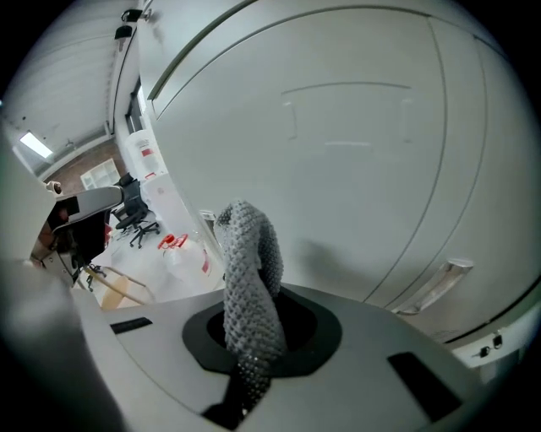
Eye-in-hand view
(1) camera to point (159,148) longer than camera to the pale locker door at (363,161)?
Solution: Yes.
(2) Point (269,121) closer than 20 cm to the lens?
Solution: Yes.
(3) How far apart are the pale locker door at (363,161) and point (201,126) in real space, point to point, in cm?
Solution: 12.7
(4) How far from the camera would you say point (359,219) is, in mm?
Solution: 76
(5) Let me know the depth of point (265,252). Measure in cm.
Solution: 8.4
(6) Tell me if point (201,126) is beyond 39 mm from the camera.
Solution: Yes.
